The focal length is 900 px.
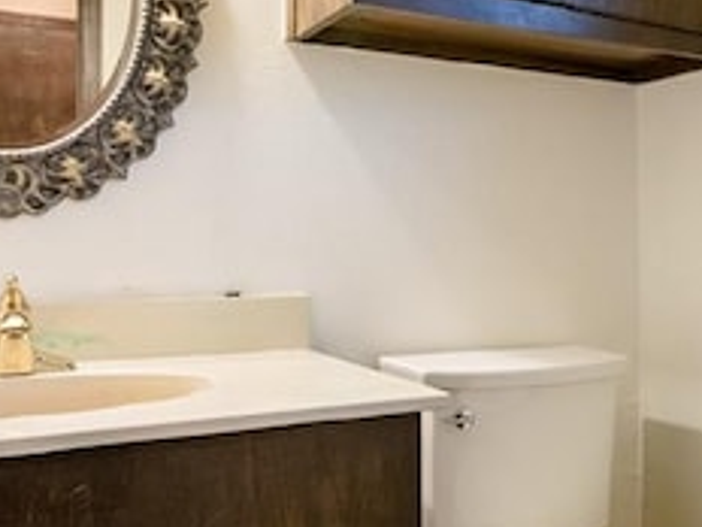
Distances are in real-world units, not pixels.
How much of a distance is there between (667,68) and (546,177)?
1.12 feet

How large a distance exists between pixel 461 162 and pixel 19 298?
0.82 metres

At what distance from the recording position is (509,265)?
1825 millimetres

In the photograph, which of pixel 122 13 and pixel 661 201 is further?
pixel 661 201

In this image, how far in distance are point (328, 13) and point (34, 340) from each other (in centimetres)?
67

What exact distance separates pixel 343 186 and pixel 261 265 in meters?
0.21

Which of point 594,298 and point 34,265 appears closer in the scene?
point 34,265

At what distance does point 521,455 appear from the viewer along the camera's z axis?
1570 millimetres

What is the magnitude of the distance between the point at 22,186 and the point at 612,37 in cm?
100

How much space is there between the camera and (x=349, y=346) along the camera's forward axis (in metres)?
1.70

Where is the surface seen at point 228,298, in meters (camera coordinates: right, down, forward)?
(-0.19, 0.05, 1.57)

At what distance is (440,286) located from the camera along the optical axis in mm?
1765

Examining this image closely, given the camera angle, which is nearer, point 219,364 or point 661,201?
point 219,364

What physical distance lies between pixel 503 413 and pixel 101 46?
89 centimetres

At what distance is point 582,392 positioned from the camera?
5.27ft

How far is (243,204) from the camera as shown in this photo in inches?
63.1

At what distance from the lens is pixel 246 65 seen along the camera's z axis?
159 cm

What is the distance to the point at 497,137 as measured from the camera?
1.80 m

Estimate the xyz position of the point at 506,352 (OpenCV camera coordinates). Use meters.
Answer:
(0.31, 0.17, 1.74)

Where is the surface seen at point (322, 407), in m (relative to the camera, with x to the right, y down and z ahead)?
(-0.03, 0.17, 1.10)

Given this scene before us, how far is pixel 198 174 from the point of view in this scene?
157 cm
